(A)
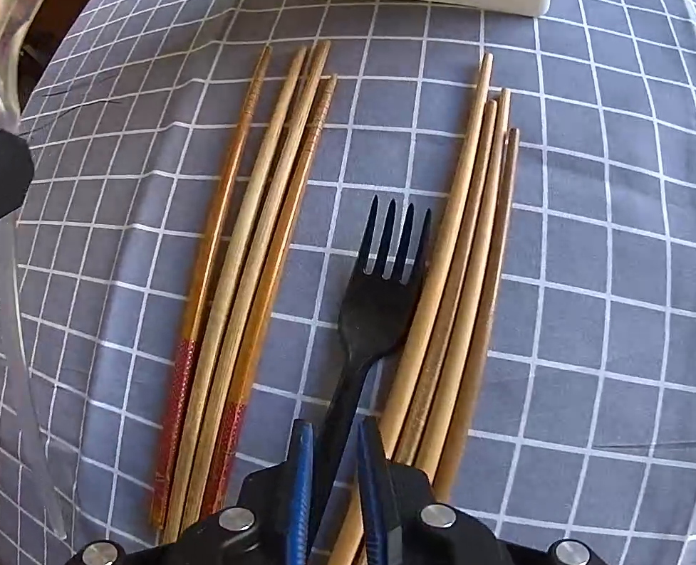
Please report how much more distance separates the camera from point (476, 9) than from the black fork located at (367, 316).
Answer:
2.6 centimetres
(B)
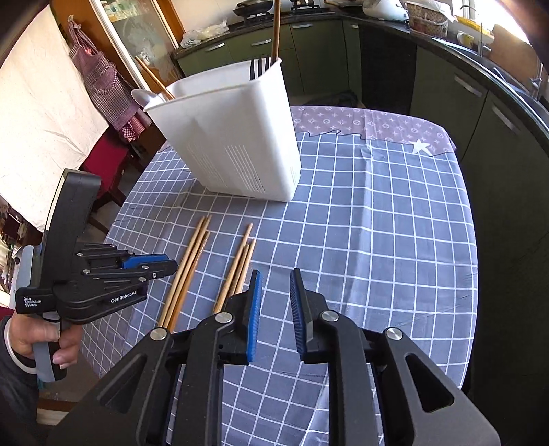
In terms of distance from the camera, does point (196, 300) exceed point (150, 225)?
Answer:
no
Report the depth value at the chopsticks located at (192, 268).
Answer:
24.3 centimetres
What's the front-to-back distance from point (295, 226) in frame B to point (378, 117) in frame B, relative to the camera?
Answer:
6.2 centimetres
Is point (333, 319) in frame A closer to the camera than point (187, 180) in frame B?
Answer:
yes
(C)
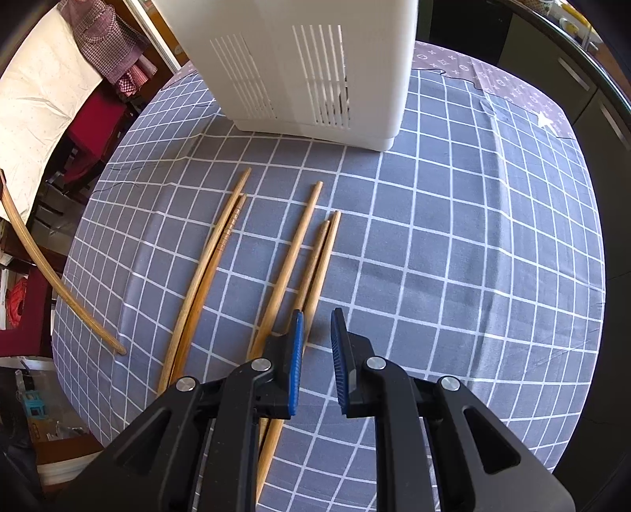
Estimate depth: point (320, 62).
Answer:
9.4 centimetres
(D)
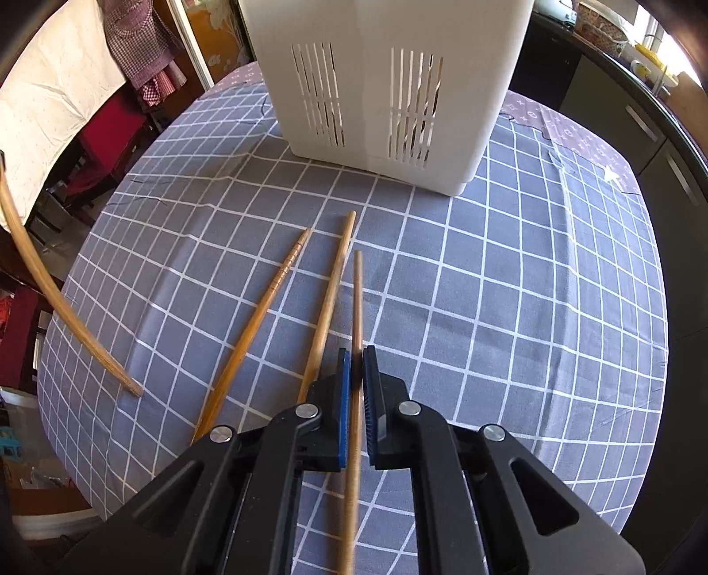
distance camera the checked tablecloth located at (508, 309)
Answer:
13.8 centimetres
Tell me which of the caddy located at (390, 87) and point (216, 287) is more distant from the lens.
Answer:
point (216, 287)
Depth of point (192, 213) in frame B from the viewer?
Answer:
29.2 centimetres
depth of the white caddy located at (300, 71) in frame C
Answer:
10.4 centimetres
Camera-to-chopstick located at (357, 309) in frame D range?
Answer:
14.1 centimetres
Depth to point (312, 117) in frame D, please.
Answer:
14.5 centimetres
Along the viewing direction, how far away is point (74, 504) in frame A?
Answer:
16.5 centimetres
